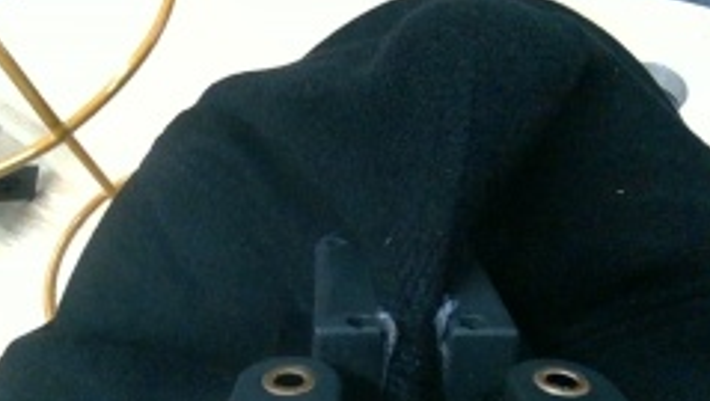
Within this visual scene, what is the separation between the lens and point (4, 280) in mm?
420

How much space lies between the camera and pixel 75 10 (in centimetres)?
59.4

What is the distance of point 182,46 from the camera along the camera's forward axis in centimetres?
53.4

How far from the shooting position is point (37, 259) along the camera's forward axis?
42.6cm

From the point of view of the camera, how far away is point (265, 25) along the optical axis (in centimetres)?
53.0

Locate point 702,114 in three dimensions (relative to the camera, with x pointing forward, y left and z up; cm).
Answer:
(40.6, -21.0, 5.1)

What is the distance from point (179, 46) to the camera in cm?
53.4

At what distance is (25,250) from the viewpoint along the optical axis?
0.432 meters

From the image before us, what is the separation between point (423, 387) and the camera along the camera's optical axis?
8.3 cm

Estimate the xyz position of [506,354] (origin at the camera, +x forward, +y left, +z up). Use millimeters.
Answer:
(80, -19, -19)

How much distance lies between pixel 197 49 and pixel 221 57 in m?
0.027

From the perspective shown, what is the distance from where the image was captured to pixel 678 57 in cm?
43.8

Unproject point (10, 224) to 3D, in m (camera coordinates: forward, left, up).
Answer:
(0.450, 0.247, -0.017)
